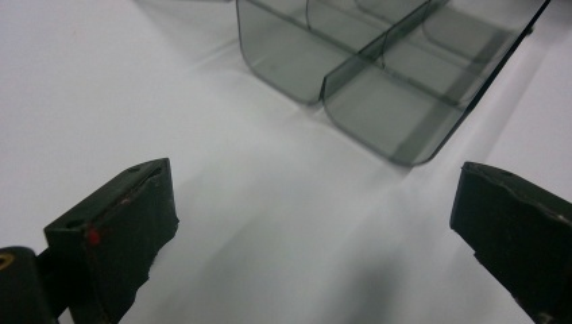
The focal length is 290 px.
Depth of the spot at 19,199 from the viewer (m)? ~0.125 m
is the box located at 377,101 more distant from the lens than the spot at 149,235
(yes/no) yes
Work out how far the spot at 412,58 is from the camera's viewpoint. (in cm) ~19.7 cm
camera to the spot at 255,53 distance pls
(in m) ~0.189 m
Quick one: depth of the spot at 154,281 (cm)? ~10.9 cm
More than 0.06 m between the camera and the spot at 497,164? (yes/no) yes
